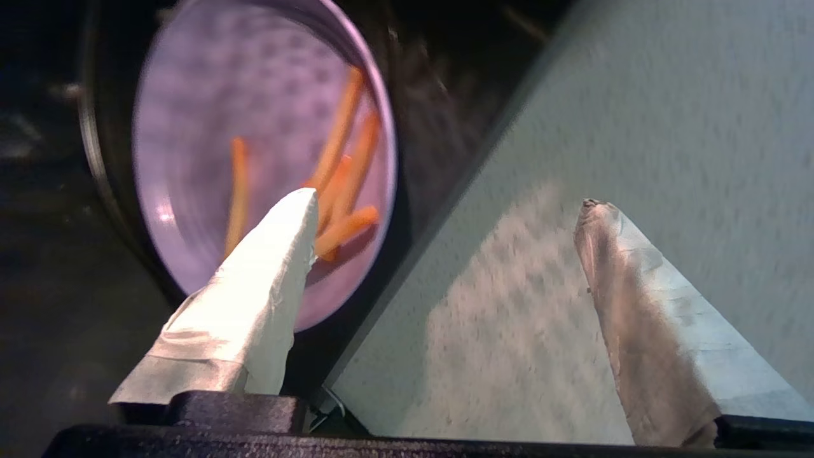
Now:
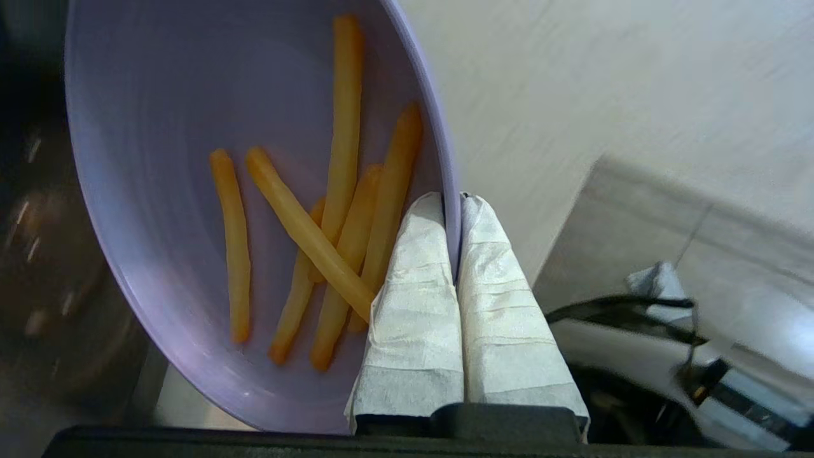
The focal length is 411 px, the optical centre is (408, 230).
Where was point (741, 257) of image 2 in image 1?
out of view
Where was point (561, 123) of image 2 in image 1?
out of view
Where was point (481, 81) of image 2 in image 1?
out of view
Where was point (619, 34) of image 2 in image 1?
out of view
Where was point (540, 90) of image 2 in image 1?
out of view
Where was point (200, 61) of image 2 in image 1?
out of view
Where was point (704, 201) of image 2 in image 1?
out of view
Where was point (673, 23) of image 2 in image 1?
out of view
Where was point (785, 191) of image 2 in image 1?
out of view
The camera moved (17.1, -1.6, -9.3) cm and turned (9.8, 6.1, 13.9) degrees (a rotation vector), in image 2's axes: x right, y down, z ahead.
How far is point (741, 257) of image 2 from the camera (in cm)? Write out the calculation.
In image 1: out of view, so can't triangulate
Estimated depth ≈ 25.3 cm
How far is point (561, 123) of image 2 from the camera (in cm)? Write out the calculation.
In image 1: out of view, so can't triangulate
Estimated depth ≈ 27.4 cm
